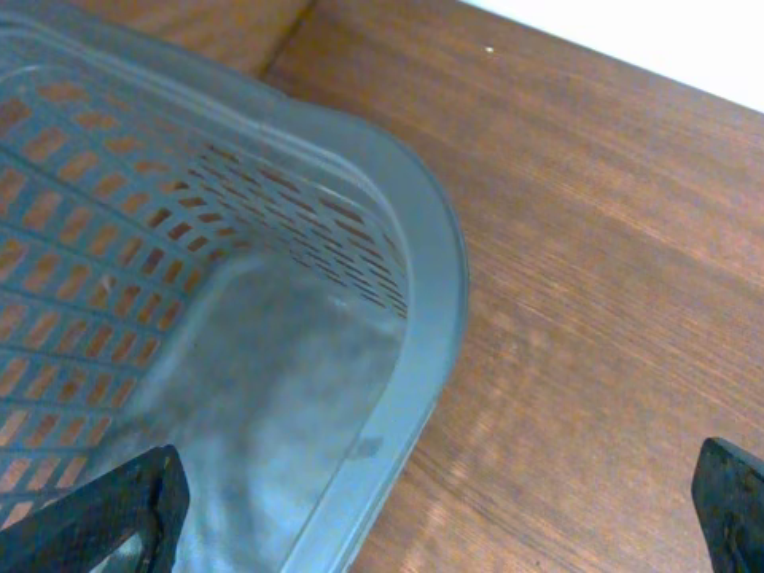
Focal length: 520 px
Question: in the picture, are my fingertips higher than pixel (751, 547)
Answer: Yes.

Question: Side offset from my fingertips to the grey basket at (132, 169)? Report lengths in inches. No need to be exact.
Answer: Left by 8 in.

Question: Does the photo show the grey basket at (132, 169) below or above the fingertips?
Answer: Above.

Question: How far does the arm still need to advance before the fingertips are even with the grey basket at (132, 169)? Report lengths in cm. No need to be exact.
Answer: 26 cm.

